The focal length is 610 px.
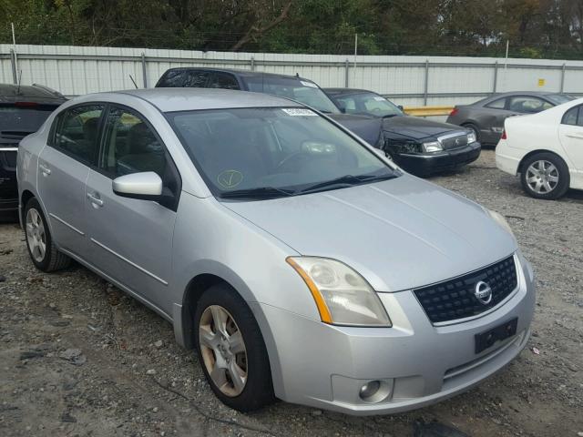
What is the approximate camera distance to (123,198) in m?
3.85

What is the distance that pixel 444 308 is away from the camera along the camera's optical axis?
2816 mm

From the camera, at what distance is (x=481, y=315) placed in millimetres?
2926

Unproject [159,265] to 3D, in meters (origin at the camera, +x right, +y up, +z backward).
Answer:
(-0.76, -0.27, -3.53)

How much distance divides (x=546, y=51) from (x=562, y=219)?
31.0 metres

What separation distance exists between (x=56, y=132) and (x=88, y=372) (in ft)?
7.18

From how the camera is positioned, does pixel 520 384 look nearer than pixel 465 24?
Yes

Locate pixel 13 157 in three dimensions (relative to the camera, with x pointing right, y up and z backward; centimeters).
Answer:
(-291, 63, -643)

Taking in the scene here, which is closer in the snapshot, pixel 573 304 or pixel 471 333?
pixel 471 333

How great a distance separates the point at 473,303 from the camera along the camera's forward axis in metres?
2.91

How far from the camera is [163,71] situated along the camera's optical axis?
15891mm

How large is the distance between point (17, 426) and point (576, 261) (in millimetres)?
4885

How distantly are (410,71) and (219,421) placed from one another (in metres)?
17.9

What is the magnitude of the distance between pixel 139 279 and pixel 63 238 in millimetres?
1253

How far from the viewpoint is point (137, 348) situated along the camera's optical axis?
3.99 metres

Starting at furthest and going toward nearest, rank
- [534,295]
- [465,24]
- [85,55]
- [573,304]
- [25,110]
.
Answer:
[465,24] → [85,55] → [25,110] → [573,304] → [534,295]

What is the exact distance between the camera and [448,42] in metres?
34.2

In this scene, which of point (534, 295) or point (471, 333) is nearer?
point (471, 333)

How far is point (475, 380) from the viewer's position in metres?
2.96

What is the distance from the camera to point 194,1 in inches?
968

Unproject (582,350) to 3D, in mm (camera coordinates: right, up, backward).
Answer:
(1879, -856, -3969)

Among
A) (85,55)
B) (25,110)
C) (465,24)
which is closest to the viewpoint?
(25,110)

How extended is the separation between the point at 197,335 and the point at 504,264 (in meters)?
1.69
